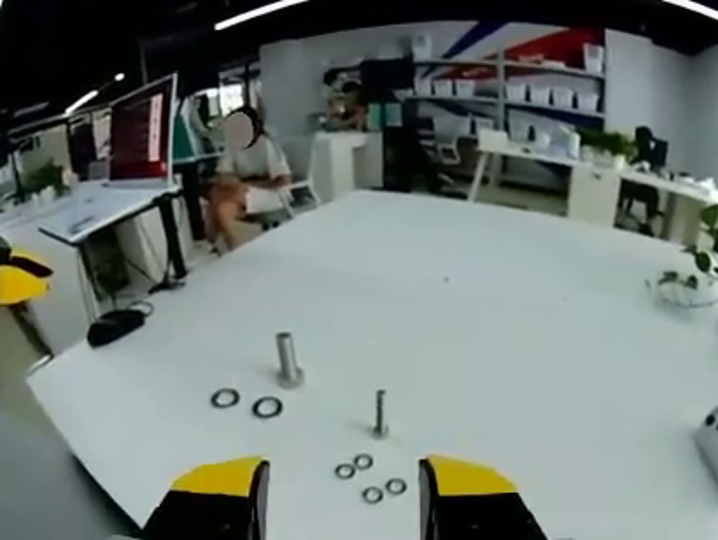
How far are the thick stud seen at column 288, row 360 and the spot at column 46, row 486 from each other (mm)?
330
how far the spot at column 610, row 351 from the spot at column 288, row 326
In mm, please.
479
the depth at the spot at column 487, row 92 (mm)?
4713
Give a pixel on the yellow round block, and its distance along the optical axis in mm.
not in frame
